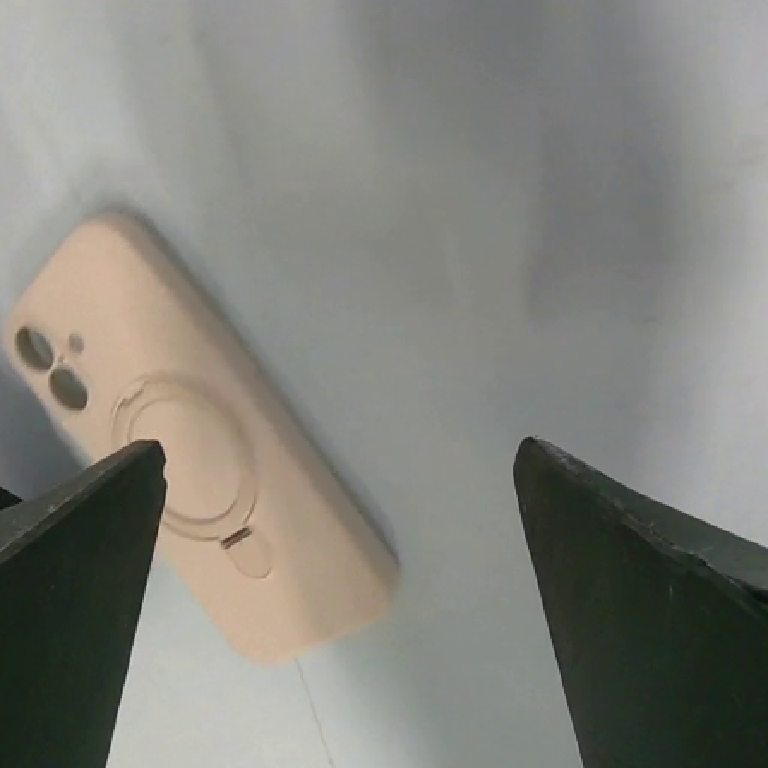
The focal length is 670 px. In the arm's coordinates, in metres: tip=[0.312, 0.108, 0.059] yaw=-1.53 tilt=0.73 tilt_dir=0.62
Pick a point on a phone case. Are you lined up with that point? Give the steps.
Phone case: pixel (191, 434)
Going straight down, the gripper lands at: (409, 397)
Offset right in the image ≈ -0.075 m
Offset up in the image ≈ -0.023 m
Image right, in the arm's axes = (cos(yaw), sin(yaw)) = (cos(-1.53), sin(-1.53)) = (0.041, -0.999)
Image up, in the arm's axes = (-sin(yaw), cos(yaw)) = (0.999, 0.041)
Move = offset right · image right + offset up · image up = -0.075 · (0.041, -0.999) + (-0.023) · (0.999, 0.041) = (-0.026, 0.074) m
New position = tip + move = (0.312, 0.108) + (-0.026, 0.074) = (0.286, 0.182) m
Distance to move = √((-0.026)² + 0.074²) = 0.078 m
Lined up (within 0.02 m)? 0.078 ≥ 0.02, so no
